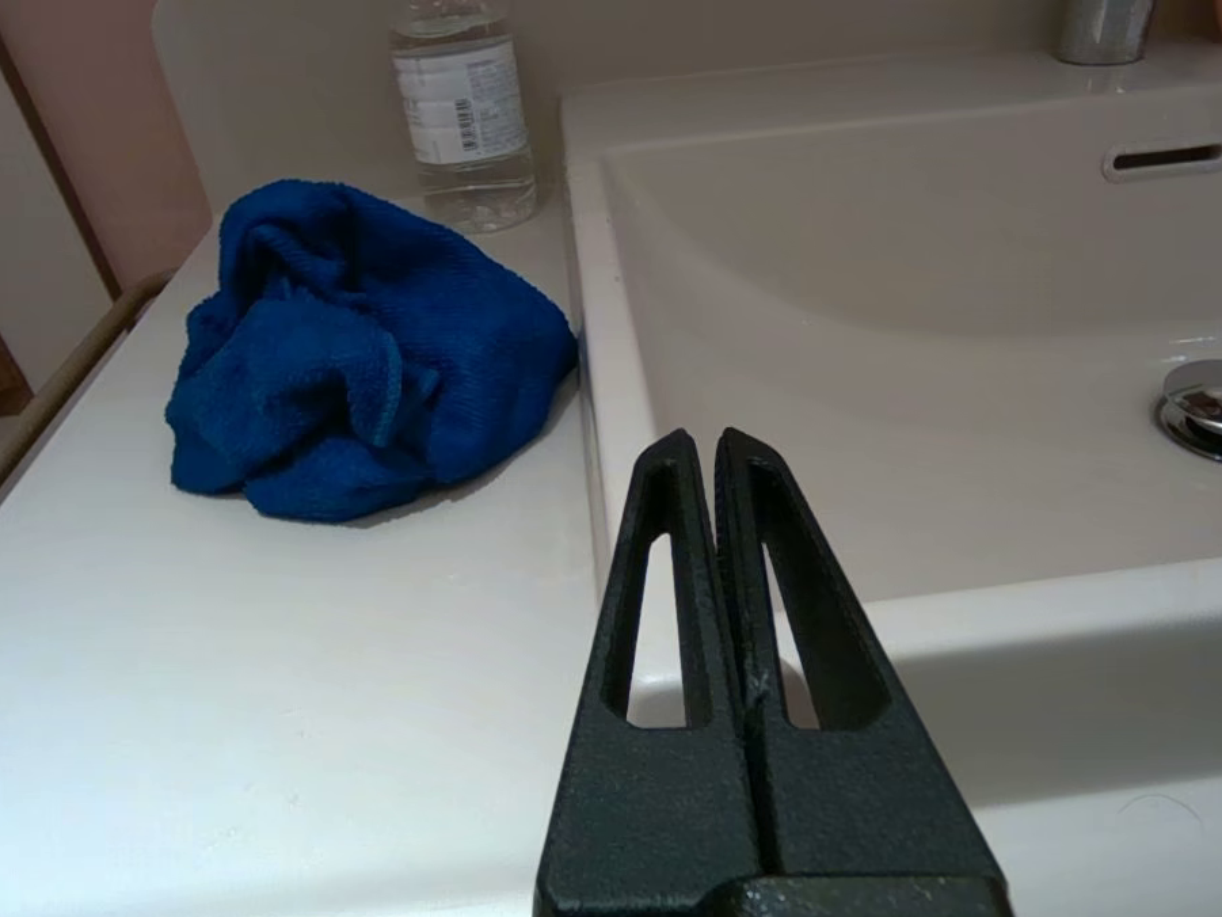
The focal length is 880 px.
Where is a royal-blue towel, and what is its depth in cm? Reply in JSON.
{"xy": [357, 353], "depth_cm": 28.5}
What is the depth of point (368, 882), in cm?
20.3
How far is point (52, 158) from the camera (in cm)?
54.6
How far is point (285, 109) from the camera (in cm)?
53.1
